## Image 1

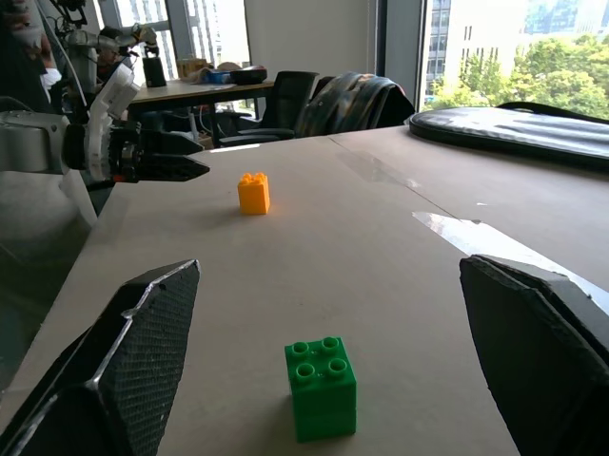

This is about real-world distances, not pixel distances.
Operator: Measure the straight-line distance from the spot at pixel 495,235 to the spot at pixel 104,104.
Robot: 39.7 cm
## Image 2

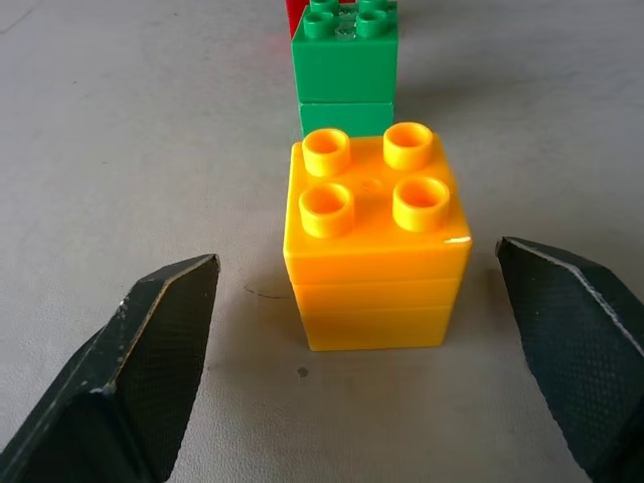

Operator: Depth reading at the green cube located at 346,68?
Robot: 11.9 cm
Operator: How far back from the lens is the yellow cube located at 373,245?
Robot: 7.1 cm
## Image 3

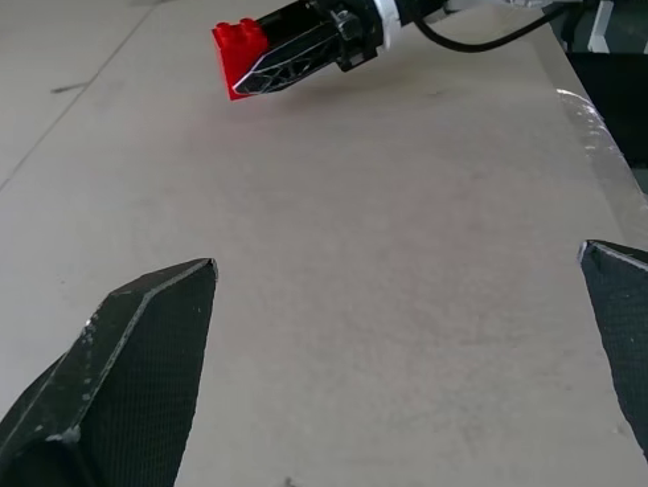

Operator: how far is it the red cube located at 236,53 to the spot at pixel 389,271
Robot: 18.6 cm
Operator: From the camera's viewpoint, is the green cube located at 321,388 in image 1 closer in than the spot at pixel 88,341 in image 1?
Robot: no
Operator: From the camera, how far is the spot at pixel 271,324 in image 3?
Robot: 23.2 cm
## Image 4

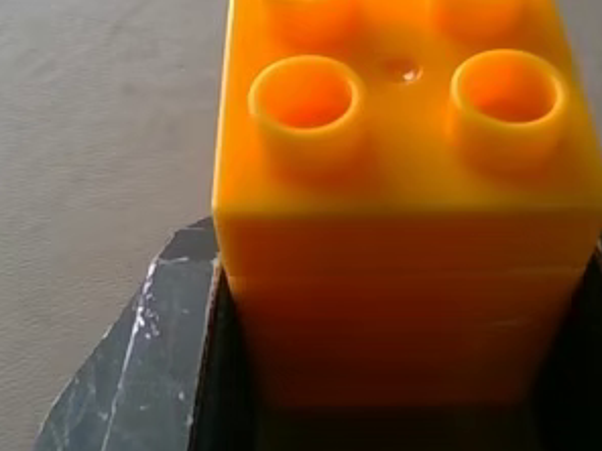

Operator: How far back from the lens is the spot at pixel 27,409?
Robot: 9.7 cm
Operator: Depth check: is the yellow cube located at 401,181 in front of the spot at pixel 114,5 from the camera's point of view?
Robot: yes
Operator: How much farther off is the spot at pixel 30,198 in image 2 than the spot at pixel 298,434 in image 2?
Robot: 5.1 cm
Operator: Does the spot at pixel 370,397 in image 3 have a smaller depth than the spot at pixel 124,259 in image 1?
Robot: yes
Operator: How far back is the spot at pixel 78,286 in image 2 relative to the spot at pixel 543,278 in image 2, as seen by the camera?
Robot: 3.2 cm
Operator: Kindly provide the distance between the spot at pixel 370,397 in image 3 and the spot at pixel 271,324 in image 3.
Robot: 5.7 cm
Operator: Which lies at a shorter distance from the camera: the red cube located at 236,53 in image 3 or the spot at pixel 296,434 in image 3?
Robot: the spot at pixel 296,434 in image 3
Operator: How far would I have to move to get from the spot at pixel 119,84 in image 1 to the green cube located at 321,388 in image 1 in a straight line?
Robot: 34.0 cm
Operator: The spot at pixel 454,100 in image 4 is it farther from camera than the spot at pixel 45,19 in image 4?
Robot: no
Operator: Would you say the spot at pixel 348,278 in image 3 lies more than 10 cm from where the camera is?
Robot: yes
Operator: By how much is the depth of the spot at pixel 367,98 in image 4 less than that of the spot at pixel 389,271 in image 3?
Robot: 17.8 cm
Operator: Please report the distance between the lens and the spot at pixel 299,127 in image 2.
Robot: 14.9 cm
